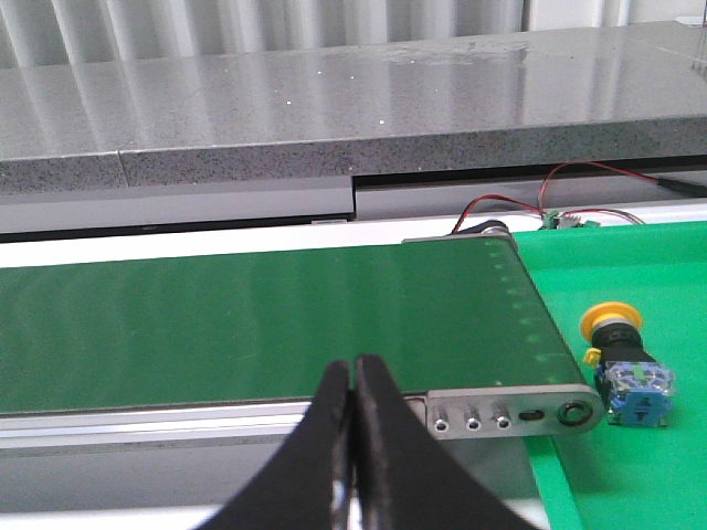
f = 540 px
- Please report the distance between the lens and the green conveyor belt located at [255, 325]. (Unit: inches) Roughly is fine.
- The green conveyor belt located at [255, 325] sits about 12 inches away.
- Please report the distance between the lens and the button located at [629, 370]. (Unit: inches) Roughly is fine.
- The button located at [629, 370] sits about 12 inches away.
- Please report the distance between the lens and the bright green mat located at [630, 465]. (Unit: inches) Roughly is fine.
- The bright green mat located at [630, 465] sits about 11 inches away.
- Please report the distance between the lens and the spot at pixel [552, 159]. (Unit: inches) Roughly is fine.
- The spot at pixel [552, 159] sits about 21 inches away.
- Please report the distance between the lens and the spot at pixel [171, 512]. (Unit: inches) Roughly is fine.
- The spot at pixel [171, 512] sits about 11 inches away.
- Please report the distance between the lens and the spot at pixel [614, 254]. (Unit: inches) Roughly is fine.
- The spot at pixel [614, 254] sits about 18 inches away.
